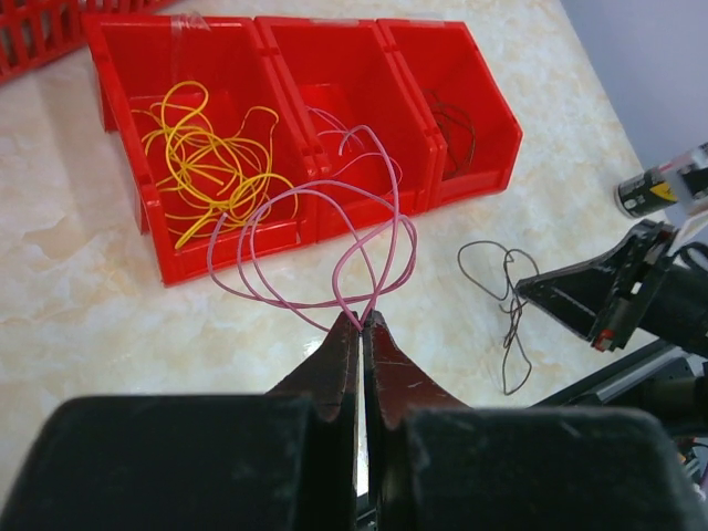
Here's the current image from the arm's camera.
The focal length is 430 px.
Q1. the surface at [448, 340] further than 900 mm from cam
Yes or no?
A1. no

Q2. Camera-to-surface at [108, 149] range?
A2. It's 336 mm away.

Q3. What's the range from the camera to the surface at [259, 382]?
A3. The camera is 329 mm from the surface at [259, 382].

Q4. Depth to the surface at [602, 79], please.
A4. That's 747 mm.

